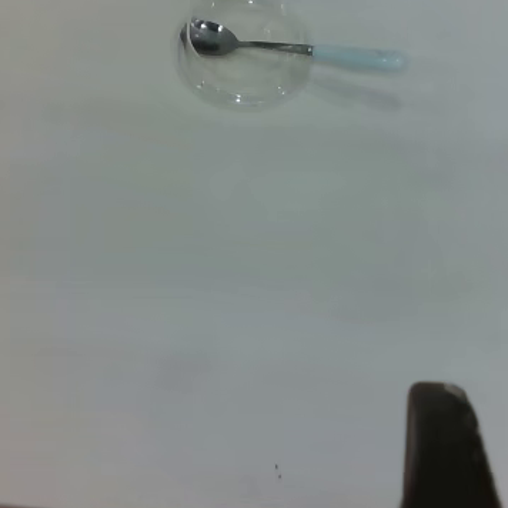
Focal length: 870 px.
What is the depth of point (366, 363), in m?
0.476
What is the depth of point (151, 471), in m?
0.446
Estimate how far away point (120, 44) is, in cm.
56.0
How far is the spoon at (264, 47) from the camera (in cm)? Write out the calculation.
Actual size ≈ 13.8 cm
Opposite edges: (190, 35), (400, 69)
Size in pixels = √((400 - 190)² + (69 - 35)²) = 213 px
Distance = focal length · actual size / size in pixels = 870 · 13.8 / 213 = 56.4 cm
